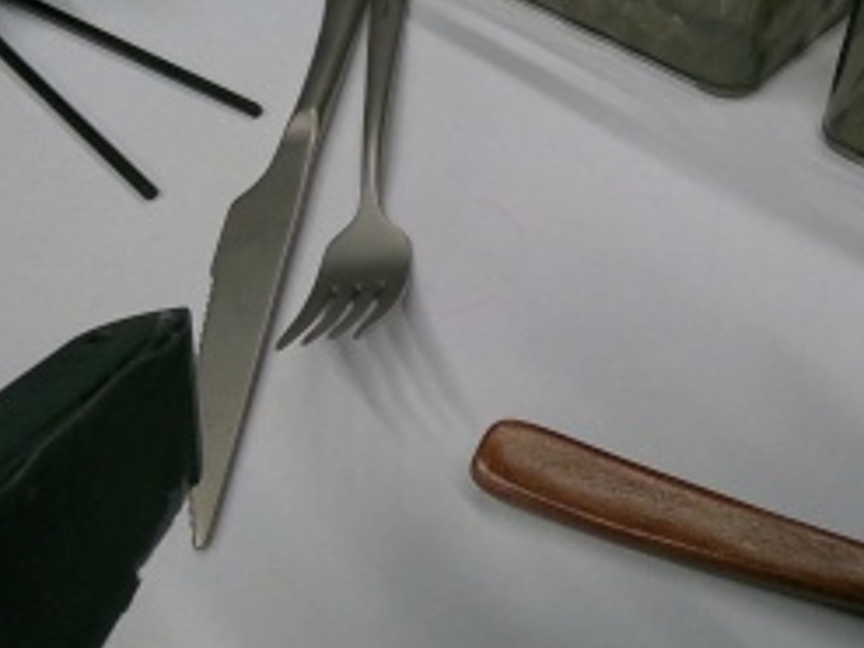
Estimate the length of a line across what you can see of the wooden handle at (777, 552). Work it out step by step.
Actual span ≈ 1.1 cm
Endpoints: (767, 583), (789, 520)
Apparent span = √((789 - 767)² + (583 - 520)²) = 67 px
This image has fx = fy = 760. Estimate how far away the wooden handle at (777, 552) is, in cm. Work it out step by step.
Depth = focal length × actual span / apparent span = 760 × 1.1 / 67 = 12.5 cm
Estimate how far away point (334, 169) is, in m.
0.217
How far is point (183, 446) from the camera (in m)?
0.076
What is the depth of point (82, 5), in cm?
30.2
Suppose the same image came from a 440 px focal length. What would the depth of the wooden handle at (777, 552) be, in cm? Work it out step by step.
Depth = focal length × actual span / apparent span = 440 × 1.1 / 67 = 7.2 cm
